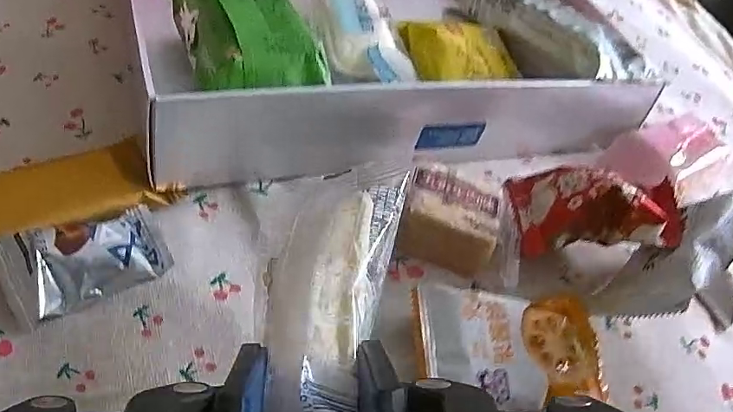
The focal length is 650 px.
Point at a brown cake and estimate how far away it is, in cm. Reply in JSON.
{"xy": [448, 216], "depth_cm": 22.8}
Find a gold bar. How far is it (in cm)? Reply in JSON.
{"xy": [29, 207], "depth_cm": 22.1}
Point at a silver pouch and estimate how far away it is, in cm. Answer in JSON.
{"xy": [77, 269], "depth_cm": 20.6}
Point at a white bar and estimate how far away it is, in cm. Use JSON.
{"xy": [327, 277], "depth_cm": 14.3}
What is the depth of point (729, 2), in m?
0.57
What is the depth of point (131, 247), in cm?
21.4
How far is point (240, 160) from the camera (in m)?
0.24
